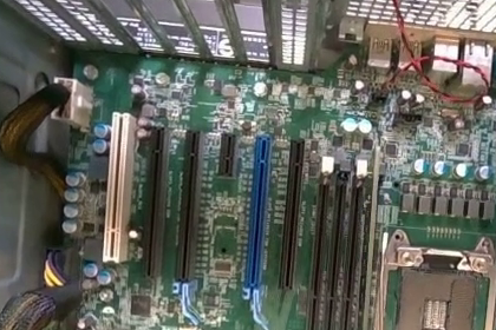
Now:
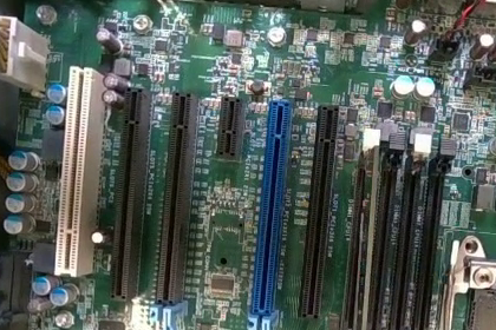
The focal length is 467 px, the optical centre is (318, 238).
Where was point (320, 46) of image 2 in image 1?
[291, 96]
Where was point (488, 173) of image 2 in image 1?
[410, 186]
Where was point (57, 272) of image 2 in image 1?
[104, 260]
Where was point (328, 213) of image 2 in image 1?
[298, 215]
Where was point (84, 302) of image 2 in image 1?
[120, 282]
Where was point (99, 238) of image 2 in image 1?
[135, 235]
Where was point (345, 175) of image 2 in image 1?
[310, 187]
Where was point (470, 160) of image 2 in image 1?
[398, 177]
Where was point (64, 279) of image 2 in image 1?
[105, 266]
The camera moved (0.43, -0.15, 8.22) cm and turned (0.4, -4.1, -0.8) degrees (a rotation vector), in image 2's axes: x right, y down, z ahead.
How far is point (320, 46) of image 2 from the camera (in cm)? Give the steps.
In image 1: (291, 96)
Lens distortion: small
With the camera's turn undone = (291, 96) rotated by (-0.4, 4.1, 0.8) degrees = (326, 100)
Shift in y = 100 - 46 = 54 px
Pixels from centre = 100 - 238 = -138 px
Depth = (focal length · move down - pixels from centre · move ahead) / shift = (467 · (-0.15) - (-138) · 8.22) / 54 = (-70.05 - (-1134.36)) / 54 = 1064.31 / 54 = 19.7 cm
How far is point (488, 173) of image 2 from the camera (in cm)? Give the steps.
In image 1: (410, 186)
Lens distortion: small
With the camera's turn undone = (410, 186) rotated by (-0.4, 4.1, 0.8) degrees = (446, 190)
Shift in x = 446 - 488 = -42 px
Pixels from centre = 446 - 318 = 128 px
Depth = (focal length · move right - pixels from centre · move ahead) / shift = (467 · 0.43 - 128 · 8.22) / (-42) = (200.81 - 1052.16) / (-42) = -851.35 / (-42) = 20.3 cm
